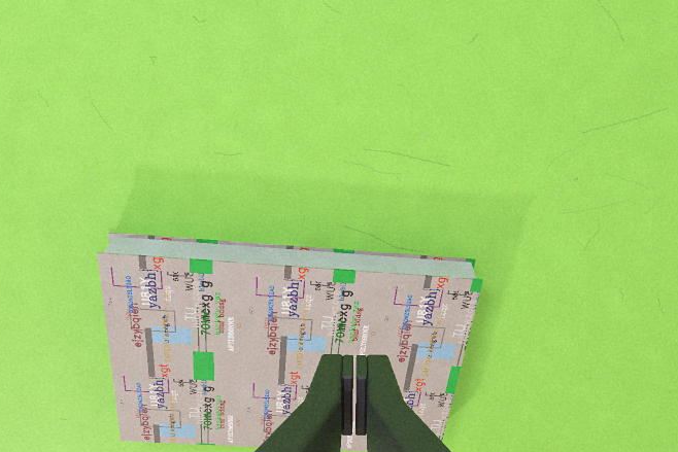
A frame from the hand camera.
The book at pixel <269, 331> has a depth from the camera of 0.32 meters.
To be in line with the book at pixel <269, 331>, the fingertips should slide 0.04 meters left.
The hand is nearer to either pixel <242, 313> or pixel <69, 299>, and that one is pixel <242, 313>.
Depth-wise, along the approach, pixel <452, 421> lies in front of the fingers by 0.21 meters.
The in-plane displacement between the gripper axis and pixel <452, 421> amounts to 0.06 meters right and 0.11 meters down.
